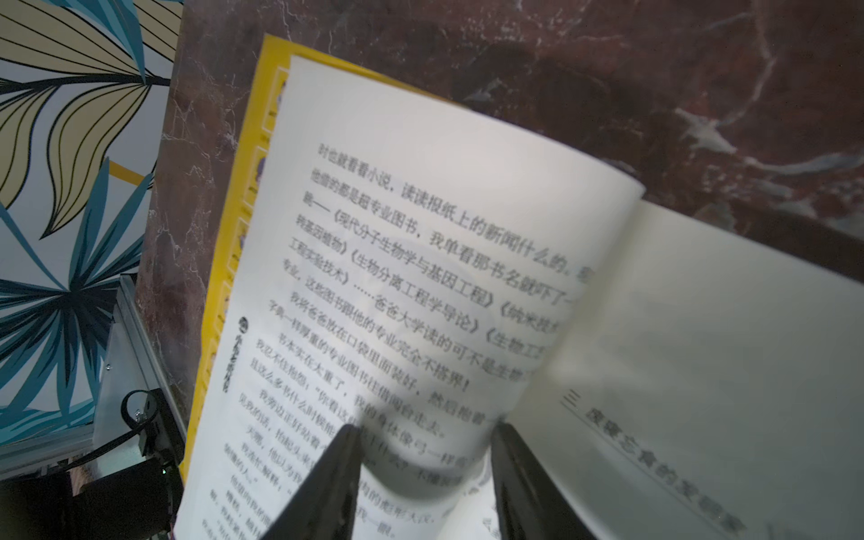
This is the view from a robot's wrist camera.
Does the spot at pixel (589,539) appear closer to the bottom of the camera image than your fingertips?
yes

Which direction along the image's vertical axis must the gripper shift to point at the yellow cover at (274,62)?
up

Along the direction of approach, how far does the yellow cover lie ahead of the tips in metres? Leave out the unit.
0.066

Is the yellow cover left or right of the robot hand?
left

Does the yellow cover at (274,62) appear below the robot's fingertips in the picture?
no

